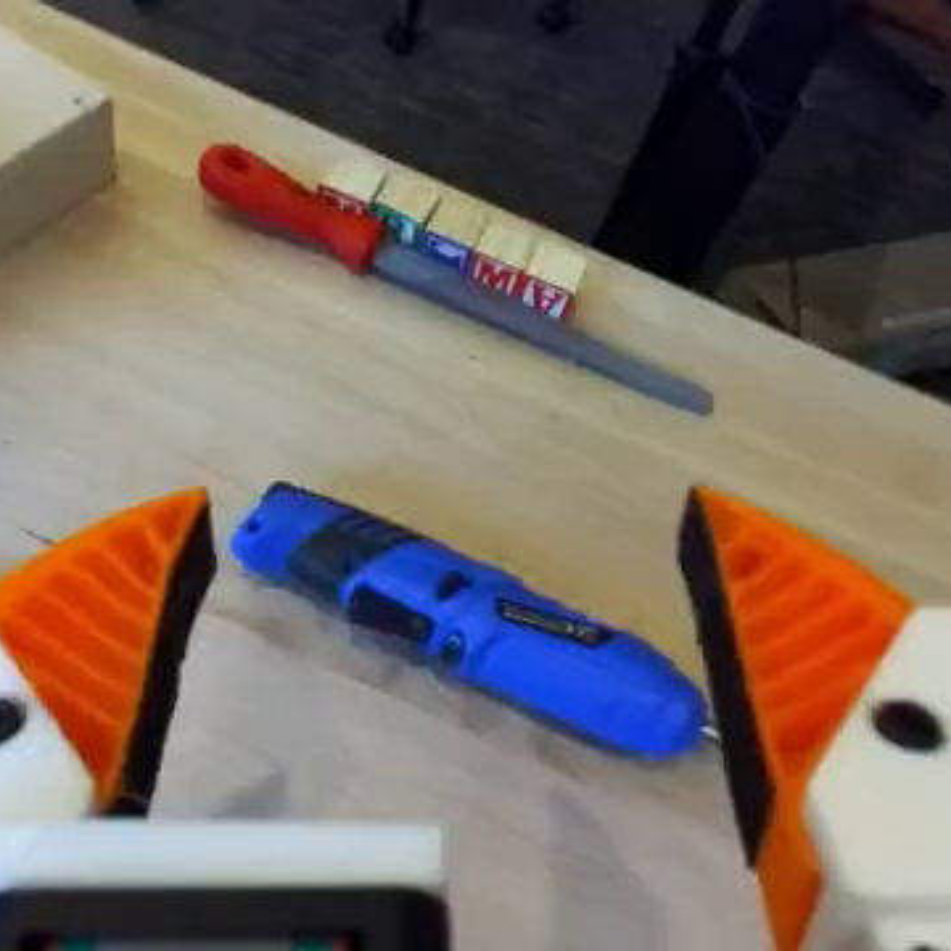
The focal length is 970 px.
Comparing the red-handled screwdriver at (299, 207) and the blue screwdriver at (471, 627), the more distant object is the red-handled screwdriver.
In reality, the blue screwdriver at (471, 627) is 4.7 centimeters wide.
At full length, the blue screwdriver at (471, 627) measures close to 20.2 centimeters.
As the crow flies, the red-handled screwdriver at (299, 207) to the blue screwdriver at (471, 627) is 25.7 centimeters.
